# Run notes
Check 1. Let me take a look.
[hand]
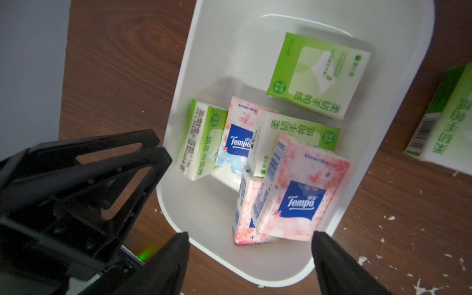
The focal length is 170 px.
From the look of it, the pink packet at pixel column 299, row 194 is 0.13 metres from the camera.
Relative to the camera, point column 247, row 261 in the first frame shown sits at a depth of 0.17 metres.
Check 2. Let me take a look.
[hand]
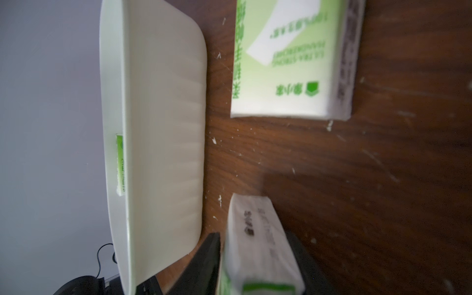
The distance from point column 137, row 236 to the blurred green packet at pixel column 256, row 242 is 0.09 metres.
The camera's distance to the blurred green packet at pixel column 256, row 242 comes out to 0.07 metres.
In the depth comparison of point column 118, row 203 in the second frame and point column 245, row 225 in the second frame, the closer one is point column 245, row 225 in the second frame.
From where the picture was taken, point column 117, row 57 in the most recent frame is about 0.21 metres away.
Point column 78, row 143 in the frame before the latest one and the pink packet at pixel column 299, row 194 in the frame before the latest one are 0.18 metres apart.
